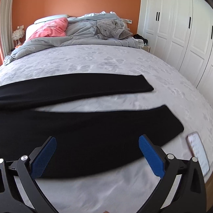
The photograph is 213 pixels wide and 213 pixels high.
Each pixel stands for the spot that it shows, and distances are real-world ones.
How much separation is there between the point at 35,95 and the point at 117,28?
1.240 meters

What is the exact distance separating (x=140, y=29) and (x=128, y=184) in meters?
2.550

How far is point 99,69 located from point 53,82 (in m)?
0.229

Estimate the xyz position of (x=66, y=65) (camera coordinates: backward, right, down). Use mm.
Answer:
(-471, -211, -218)

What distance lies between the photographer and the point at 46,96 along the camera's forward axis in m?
0.274

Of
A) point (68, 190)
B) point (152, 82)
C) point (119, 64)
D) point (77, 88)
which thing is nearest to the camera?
point (68, 190)

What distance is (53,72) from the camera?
0.408m

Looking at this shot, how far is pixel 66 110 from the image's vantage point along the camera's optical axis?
0.257 metres

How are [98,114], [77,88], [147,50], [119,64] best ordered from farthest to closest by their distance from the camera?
1. [147,50]
2. [119,64]
3. [77,88]
4. [98,114]

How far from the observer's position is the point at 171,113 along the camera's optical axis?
279mm

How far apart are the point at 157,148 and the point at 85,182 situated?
14.3 cm

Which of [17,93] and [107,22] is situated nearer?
[17,93]

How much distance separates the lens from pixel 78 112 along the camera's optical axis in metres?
0.250

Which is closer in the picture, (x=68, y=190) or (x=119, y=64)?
(x=68, y=190)

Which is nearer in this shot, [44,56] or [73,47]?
[44,56]

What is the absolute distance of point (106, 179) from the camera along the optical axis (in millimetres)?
151

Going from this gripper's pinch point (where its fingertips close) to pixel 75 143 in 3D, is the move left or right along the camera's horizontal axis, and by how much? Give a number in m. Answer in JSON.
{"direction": "left", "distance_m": 0.050}

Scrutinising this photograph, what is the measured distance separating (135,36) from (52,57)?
1.927 meters

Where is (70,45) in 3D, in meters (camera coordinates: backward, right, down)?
(-0.863, -0.355, -0.640)

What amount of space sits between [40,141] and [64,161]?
0.229 feet

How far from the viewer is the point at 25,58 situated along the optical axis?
0.578 m

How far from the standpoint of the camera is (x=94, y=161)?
6.73 inches

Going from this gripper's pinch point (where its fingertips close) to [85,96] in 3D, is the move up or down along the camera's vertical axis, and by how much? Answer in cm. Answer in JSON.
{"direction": "up", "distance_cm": 6.7}

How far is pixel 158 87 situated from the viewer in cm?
41.8

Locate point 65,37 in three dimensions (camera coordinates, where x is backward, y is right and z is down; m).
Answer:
(-0.846, -0.431, -0.769)

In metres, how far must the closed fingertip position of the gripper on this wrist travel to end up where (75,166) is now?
0.092

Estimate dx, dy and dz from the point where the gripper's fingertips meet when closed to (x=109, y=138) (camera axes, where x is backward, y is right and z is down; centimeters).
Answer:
(-8.0, 1.9, 3.3)
